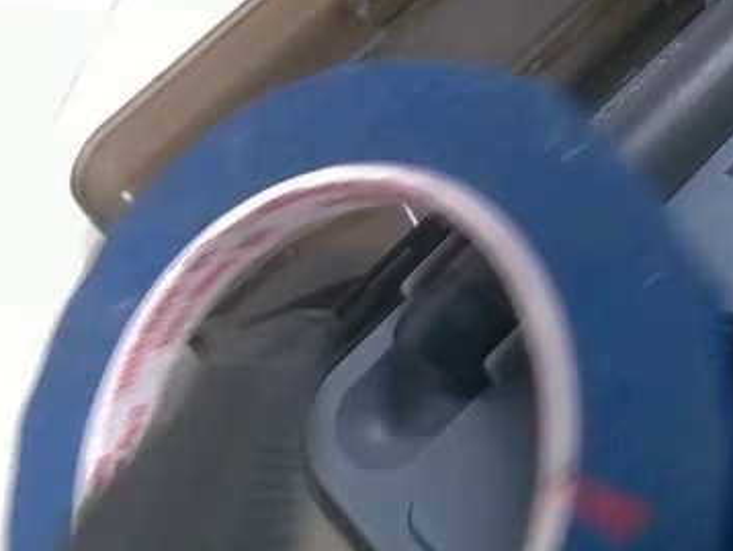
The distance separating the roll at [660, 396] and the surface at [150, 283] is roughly 3 in.
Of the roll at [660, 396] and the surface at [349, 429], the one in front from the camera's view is the roll at [660, 396].
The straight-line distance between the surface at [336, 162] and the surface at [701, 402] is 2 in.
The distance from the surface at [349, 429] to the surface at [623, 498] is 2 in.
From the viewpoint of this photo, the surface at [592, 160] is 4 in away.
